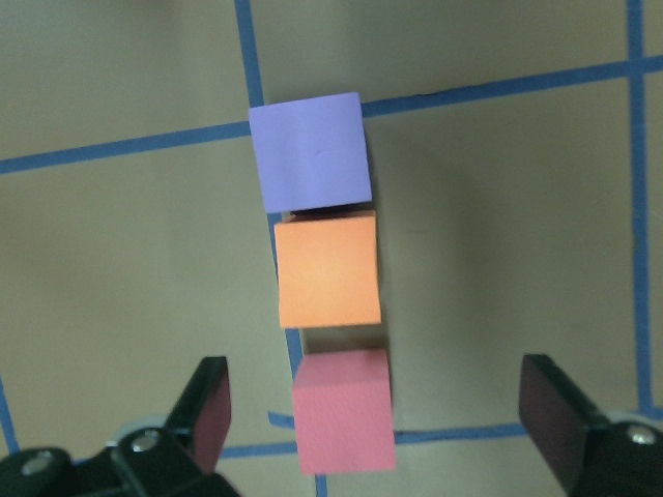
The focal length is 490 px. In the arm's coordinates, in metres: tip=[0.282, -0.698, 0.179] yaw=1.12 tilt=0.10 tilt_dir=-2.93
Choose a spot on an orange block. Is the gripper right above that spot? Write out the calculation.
Orange block: at (325, 256)
Where the gripper would land: (377, 287)
Offset right in the image: about -0.029 m
Offset up in the image: about 0.018 m
Image right, in the arm's axes = (cos(yaw), sin(yaw)) = (cos(1.12), sin(1.12)) = (0.436, 0.900)
Image up, in the arm's axes = (-sin(yaw), cos(yaw)) = (-0.900, 0.436)
Move = offset right * image right + offset up * image up = -0.029 * (0.436, 0.900) + 0.018 * (-0.900, 0.436) = (-0.029, -0.018) m
Goal = tip + move = (0.282, -0.698) + (-0.029, -0.018) = (0.253, -0.716) m
Length of the move = sqrt((-0.029)^2 + (-0.018)^2) = 0.034 m
Lined up (within 0.02 m)? 0.034 >= 0.02, so no
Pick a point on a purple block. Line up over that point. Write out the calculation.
Purple block: at (309, 144)
Where the gripper would land: (377, 287)
Offset right in the image: about -0.037 m
Offset up in the image: about 0.081 m
Image right, in the arm's axes = (cos(yaw), sin(yaw)) = (cos(1.12), sin(1.12)) = (0.436, 0.900)
Image up, in the arm's axes = (-sin(yaw), cos(yaw)) = (-0.900, 0.436)
Move = offset right * image right + offset up * image up = -0.037 * (0.436, 0.900) + 0.081 * (-0.900, 0.436) = (-0.089, 0.002) m
Goal = tip + move = (0.282, -0.698) + (-0.089, 0.002) = (0.193, -0.696) m
Length of the move = sqrt((-0.089)^2 + 0.002^2) = 0.089 m
Lined up before moving (within 0.02 m)? 0.089 >= 0.02, so no
